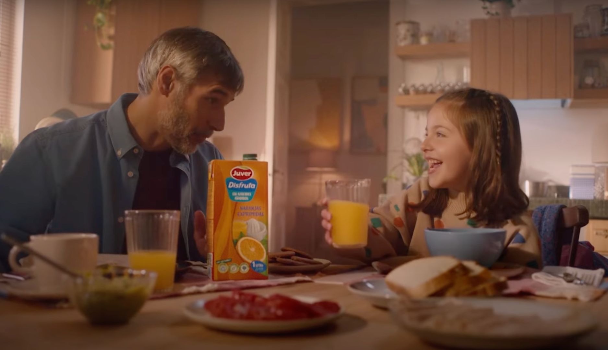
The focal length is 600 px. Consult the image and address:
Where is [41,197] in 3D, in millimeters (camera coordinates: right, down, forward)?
(-736, 64, 1691)

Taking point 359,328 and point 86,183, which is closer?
point 359,328

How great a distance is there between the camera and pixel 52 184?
173cm

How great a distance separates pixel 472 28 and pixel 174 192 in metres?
2.98

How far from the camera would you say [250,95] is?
4812 millimetres

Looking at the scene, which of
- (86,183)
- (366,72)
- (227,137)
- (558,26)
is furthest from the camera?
(366,72)

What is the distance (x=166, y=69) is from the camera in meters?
1.88

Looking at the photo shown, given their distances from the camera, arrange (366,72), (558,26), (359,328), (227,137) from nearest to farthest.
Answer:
(359,328) → (558,26) → (227,137) → (366,72)

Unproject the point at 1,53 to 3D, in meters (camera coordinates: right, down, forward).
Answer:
(-2.29, -0.91, 4.56)

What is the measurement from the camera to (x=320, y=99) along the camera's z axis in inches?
245

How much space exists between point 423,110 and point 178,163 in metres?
3.00

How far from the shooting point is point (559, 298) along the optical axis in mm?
992

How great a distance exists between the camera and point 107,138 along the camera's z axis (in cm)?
184

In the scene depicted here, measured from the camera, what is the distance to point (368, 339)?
689 millimetres

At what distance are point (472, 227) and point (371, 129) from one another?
4.50 m

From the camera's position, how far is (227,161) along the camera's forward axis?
1142 mm

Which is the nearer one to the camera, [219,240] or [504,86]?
[219,240]

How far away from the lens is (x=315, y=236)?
6168mm

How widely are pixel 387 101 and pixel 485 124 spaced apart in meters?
3.81

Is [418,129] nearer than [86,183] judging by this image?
No

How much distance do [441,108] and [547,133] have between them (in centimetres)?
295

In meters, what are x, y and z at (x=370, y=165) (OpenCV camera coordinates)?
(0.66, -0.10, 6.03)

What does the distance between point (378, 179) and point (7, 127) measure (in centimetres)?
334
